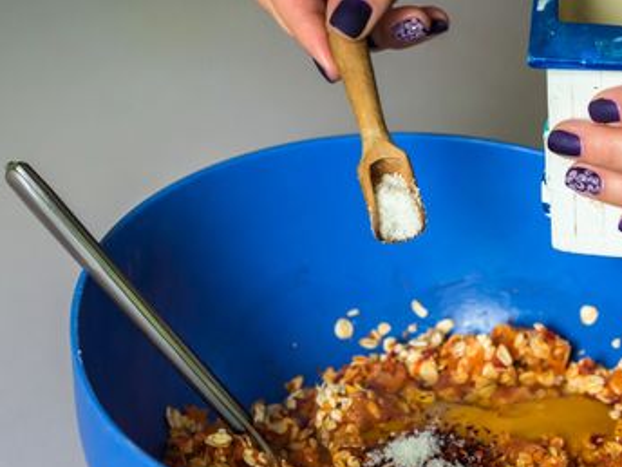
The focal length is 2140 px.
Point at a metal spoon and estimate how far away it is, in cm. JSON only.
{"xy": [129, 295], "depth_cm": 73.4}
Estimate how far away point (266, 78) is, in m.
1.088
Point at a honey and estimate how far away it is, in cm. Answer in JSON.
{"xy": [463, 426], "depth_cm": 83.0}
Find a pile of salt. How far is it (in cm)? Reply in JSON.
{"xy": [396, 209], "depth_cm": 76.8}
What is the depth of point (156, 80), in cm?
108.8
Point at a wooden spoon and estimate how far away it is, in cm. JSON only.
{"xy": [375, 142], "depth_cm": 75.8}
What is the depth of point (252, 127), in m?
1.048
